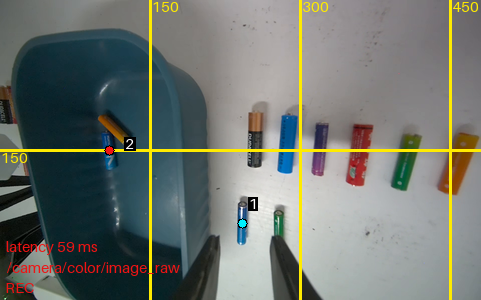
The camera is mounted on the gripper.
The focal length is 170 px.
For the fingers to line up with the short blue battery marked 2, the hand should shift 0.16 m left.
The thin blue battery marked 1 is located 0.08 m from the end effector's fingertips.
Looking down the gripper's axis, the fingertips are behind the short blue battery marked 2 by 0.12 m.
